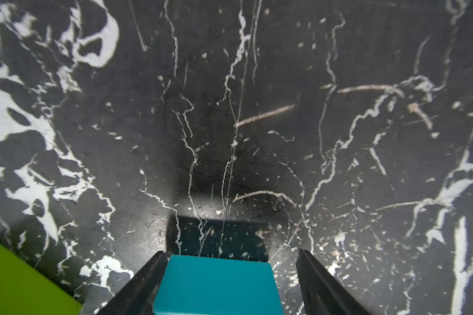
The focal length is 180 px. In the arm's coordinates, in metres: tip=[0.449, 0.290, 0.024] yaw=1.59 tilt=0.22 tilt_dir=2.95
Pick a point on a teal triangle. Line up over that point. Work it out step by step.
Teal triangle: at (217, 286)
Going straight down, the gripper lands at: (236, 259)
Offset right in the picture ≈ -0.009 m
Offset up in the picture ≈ -0.002 m
Picture right, in the arm's axes = (cos(yaw), sin(yaw)) = (cos(1.59), sin(1.59)) = (-0.019, 1.000)
Picture up, in the arm's axes = (-sin(yaw), cos(yaw)) = (-1.000, -0.019)
Move = offset right × picture right + offset up × picture up = -0.009 × (-0.019, 1.000) + (-0.002) × (-1.000, -0.019) = (0.002, -0.009) m
New position = tip + move = (0.449, 0.290) + (0.002, -0.009) = (0.451, 0.281) m
Distance to move = √(0.002² + (-0.009)²) = 0.009 m
Lined up already (within 0.02 m)? 0.009 < 0.02, so yes
